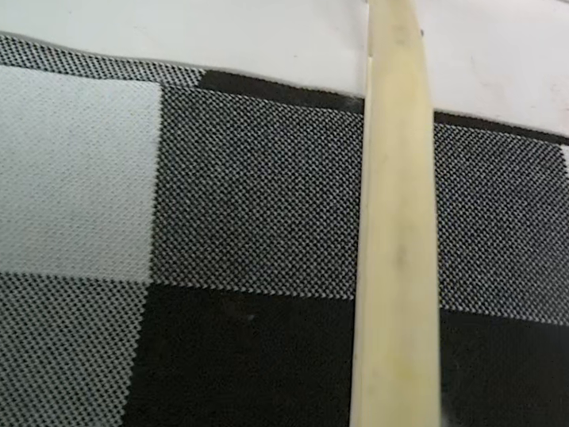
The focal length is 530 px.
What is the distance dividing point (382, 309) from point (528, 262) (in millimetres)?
147

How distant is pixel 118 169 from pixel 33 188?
0.095 ft

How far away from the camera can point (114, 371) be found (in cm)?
20.3

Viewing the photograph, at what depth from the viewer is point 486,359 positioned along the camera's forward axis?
0.199 m

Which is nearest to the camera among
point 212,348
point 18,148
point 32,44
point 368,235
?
point 368,235

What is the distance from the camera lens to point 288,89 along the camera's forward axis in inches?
9.18

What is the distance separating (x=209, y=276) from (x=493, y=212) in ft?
0.380

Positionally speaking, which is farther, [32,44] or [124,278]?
[32,44]

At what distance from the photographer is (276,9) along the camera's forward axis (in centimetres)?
25.4

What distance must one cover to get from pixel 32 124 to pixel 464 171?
0.171 m

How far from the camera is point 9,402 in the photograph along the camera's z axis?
0.201 metres

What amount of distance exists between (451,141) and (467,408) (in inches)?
3.99

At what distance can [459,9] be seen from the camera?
25.5 centimetres

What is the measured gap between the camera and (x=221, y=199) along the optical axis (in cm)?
21.8

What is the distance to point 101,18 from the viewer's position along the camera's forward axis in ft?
0.830

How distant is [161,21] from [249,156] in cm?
7.8

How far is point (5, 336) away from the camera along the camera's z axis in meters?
0.207

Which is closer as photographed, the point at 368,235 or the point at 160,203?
the point at 368,235

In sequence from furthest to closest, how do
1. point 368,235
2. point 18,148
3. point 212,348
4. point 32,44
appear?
point 32,44 → point 18,148 → point 212,348 → point 368,235

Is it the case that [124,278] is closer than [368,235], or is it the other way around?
[368,235]

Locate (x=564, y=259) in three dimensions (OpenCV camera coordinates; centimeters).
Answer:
(11.8, 1.9, 20.8)

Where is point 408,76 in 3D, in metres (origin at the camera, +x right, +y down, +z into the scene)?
(0.027, -0.028, 0.111)

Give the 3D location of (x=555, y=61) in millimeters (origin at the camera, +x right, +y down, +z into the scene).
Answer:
(138, -72, 245)
